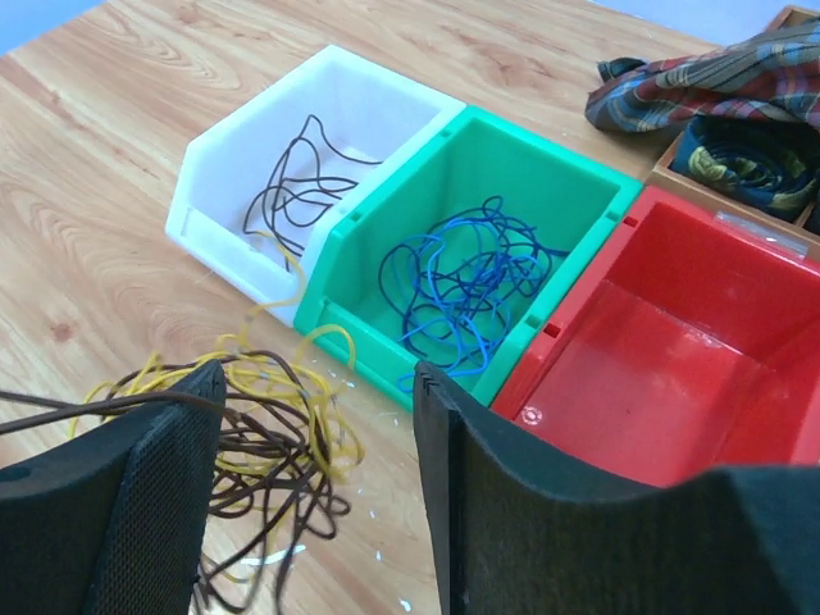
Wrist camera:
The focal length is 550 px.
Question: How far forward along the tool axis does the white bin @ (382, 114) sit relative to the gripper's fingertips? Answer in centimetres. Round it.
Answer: 29

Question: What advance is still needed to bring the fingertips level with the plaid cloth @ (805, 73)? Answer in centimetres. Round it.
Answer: 21

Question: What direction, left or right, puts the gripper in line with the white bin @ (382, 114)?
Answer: right

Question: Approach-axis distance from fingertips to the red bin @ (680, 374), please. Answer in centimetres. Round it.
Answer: 10

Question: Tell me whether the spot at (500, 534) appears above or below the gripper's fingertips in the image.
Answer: below

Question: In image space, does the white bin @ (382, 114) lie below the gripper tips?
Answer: no

